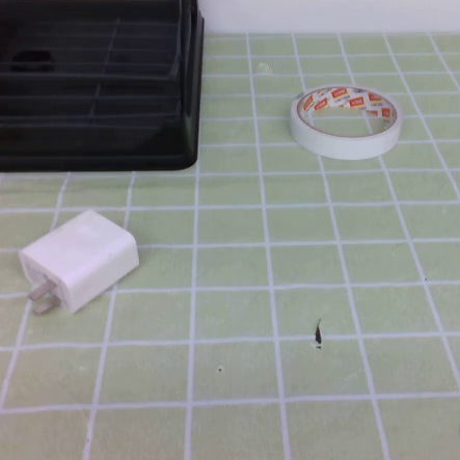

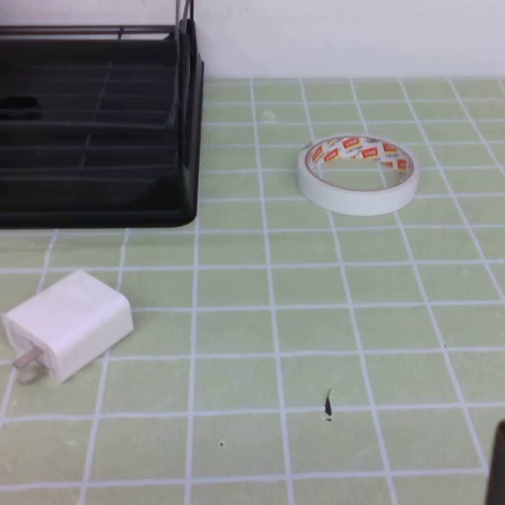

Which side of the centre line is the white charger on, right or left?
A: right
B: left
B: left
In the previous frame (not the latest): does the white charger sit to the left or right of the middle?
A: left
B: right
A: left
